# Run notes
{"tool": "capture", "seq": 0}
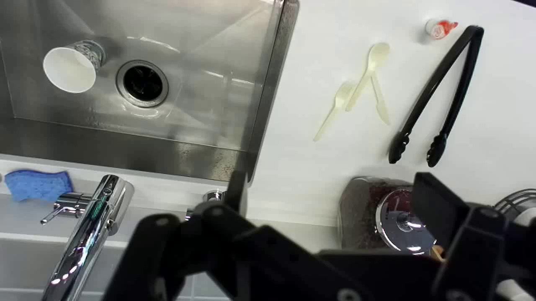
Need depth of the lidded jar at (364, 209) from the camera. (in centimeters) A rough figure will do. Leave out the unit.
65
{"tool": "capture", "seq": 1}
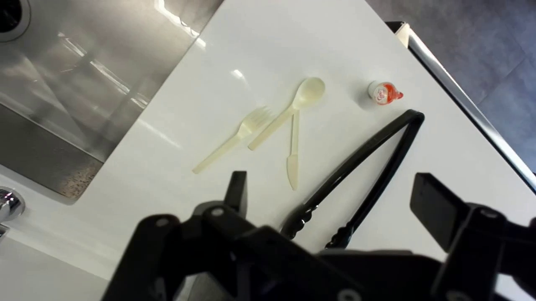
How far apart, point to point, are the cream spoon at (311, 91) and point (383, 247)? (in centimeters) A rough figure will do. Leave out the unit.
34
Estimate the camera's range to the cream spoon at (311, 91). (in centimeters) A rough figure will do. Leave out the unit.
45
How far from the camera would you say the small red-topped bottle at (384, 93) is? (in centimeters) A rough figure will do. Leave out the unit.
44
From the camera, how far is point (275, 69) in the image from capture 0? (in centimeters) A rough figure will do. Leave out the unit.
63
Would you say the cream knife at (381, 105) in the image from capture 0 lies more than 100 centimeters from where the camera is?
no
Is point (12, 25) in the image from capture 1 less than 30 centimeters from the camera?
no
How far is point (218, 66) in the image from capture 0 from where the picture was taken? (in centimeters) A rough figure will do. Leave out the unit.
72
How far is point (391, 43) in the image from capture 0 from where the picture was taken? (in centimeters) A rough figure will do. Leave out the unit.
56
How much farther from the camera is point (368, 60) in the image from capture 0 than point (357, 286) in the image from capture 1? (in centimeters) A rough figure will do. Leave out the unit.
50
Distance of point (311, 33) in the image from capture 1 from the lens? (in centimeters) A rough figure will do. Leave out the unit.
42
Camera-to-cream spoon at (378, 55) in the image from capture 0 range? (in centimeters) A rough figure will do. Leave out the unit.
57
